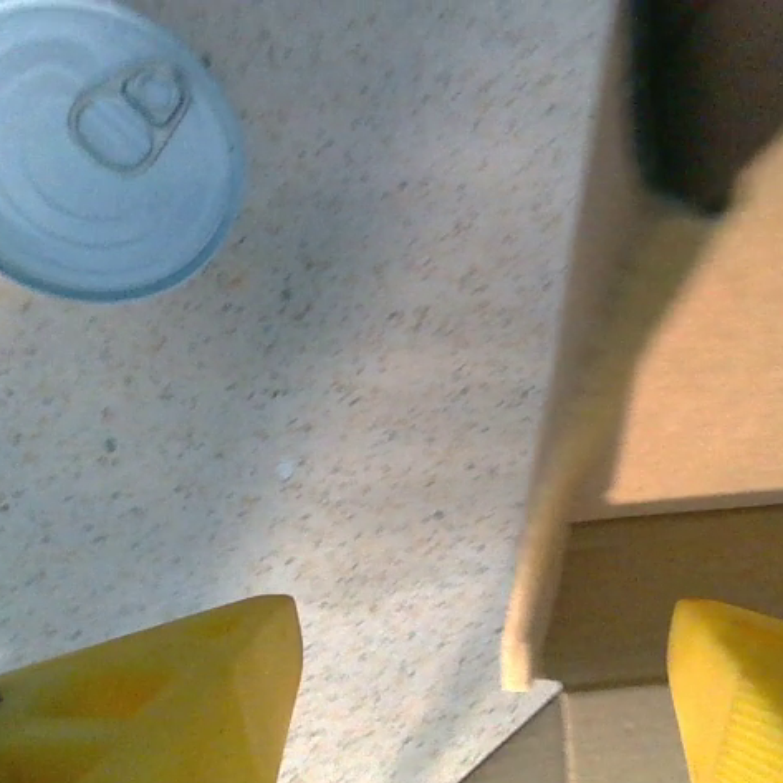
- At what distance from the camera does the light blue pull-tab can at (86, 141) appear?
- about 163 millimeters
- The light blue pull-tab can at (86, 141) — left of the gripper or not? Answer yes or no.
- yes
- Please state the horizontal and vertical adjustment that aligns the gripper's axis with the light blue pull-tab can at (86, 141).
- left: 103 millimeters, up: 57 millimeters
